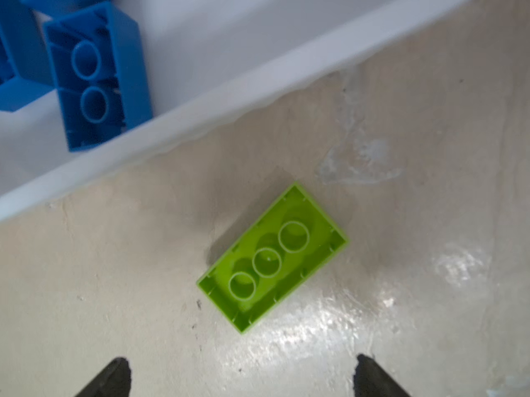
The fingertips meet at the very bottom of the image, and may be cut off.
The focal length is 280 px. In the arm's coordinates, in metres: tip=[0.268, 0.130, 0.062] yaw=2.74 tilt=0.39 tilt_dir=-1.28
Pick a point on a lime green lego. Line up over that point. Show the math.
Lime green lego: at (273, 257)
Where the gripper would land: (264, 322)
Error right in the image ≈ 0.003 m
Error up in the image ≈ 0.028 m
Image right, in the arm's axes = (cos(yaw), sin(yaw)) = (cos(2.74), sin(2.74)) = (-0.920, 0.391)
Image up, in the arm's axes = (-sin(yaw), cos(yaw)) = (-0.391, -0.920)
Move = error right × image right + error up × image up = 0.003 × (-0.920, 0.391) + 0.028 × (-0.391, -0.920) = (-0.014, -0.025) m
Target = tip + move = (0.268, 0.130) + (-0.014, -0.025) = (0.254, 0.105) m
Distance to move = √((-0.014)² + (-0.025)²) = 0.029 m
Already lined up (within 0.02 m)? 0.029 ≥ 0.02, so no
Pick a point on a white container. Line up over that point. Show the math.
White container: at (151, 144)
Where the gripper would land: (264, 322)
Error right in the image ≈ -0.018 m
Error up in the image ≈ 0.071 m
Image right, in the arm's axes = (cos(yaw), sin(yaw)) = (cos(2.74), sin(2.74)) = (-0.920, 0.391)
Image up, in the arm's axes = (-sin(yaw), cos(yaw)) = (-0.391, -0.920)
Move = error right × image right + error up × image up = -0.018 × (-0.920, 0.391) + 0.071 × (-0.391, -0.920) = (-0.011, -0.072) m
Target = tip + move = (0.268, 0.130) + (-0.011, -0.072) = (0.257, 0.058) m
Distance to move = √((-0.011)² + (-0.072)²) = 0.073 m
Already lined up (within 0.02 m)? 0.073 ≥ 0.02, so no
